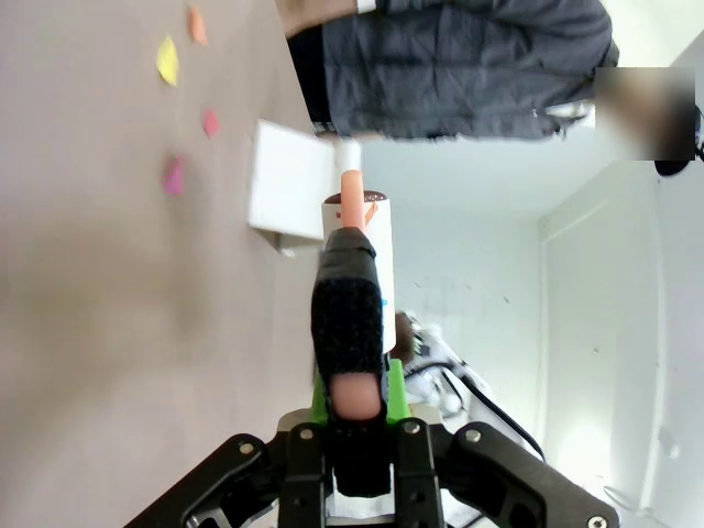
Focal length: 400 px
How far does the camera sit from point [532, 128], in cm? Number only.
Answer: 76
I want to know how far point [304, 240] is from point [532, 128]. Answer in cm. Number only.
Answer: 61
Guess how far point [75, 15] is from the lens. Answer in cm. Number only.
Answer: 10
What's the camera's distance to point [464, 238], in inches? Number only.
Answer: 158
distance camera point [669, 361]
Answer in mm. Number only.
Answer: 1951
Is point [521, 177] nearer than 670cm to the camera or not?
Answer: Yes.
